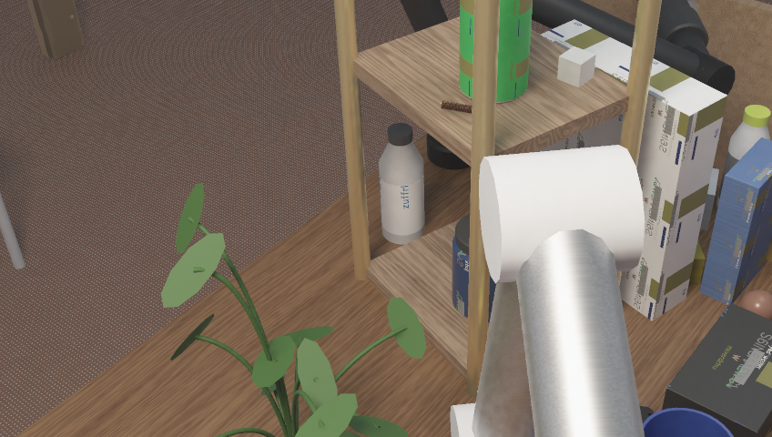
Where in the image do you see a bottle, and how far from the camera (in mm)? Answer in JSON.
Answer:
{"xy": [401, 187], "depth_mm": 1212}

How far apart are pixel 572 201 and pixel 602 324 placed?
62 mm

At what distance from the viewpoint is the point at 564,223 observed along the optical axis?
492mm

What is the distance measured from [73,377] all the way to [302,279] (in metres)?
1.220

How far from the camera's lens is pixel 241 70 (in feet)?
10.735

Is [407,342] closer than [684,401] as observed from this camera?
Yes

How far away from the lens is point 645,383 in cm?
107.6

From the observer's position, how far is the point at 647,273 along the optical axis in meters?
1.119

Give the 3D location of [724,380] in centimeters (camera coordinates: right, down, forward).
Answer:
(33.5, 16.0, 99.7)

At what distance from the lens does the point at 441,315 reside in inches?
45.00

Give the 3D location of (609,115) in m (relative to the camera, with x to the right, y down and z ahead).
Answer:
(0.212, -0.098, 0.957)

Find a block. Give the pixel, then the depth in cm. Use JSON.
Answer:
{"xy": [576, 66], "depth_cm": 96.3}

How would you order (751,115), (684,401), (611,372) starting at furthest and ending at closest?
(751,115)
(684,401)
(611,372)

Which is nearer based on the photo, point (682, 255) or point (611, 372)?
point (611, 372)

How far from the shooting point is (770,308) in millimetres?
1112

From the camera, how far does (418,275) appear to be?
1.197 metres

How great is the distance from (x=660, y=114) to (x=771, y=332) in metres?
0.259

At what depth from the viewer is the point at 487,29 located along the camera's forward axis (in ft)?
2.611

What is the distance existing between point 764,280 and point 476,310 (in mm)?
413
